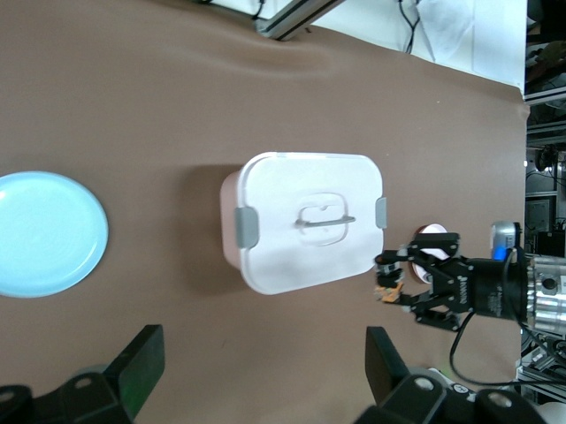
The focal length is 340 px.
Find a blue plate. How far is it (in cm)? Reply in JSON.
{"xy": [54, 224], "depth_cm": 52.8}
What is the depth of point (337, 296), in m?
0.86
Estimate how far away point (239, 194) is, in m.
0.54
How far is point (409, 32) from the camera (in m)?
0.97
